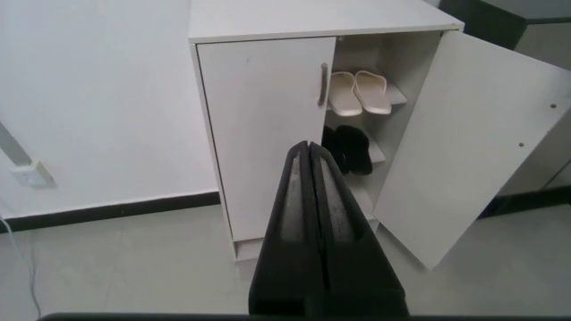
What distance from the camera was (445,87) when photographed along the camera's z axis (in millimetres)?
585

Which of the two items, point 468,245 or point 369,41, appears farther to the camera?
point 468,245

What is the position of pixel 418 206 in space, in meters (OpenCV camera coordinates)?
(0.343, 0.120, 0.758)

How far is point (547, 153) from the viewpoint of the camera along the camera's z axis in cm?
93.7

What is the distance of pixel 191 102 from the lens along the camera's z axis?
2.656 feet

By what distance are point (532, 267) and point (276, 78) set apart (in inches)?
45.10

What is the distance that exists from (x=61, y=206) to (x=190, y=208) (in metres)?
0.418

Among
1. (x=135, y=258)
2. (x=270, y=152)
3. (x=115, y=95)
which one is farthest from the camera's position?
(x=135, y=258)

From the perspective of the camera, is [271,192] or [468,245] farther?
[468,245]

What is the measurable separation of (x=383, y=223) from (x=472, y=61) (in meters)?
0.532

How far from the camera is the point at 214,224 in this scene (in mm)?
1061

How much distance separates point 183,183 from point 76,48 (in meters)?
0.505

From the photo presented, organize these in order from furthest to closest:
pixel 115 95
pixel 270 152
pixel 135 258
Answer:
pixel 135 258
pixel 115 95
pixel 270 152

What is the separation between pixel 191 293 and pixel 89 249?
391 millimetres

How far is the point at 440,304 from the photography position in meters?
0.905

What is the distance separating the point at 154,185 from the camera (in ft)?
3.281

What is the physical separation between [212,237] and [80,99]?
57.7 cm

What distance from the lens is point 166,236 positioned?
1018 mm

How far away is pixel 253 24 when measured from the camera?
18.60 inches

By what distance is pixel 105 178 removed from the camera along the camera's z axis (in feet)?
3.064

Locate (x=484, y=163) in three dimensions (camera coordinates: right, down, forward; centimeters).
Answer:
(38.8, 0.5, 57.0)

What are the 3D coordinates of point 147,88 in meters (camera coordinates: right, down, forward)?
(-0.357, -0.185, 0.758)

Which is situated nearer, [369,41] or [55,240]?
[369,41]
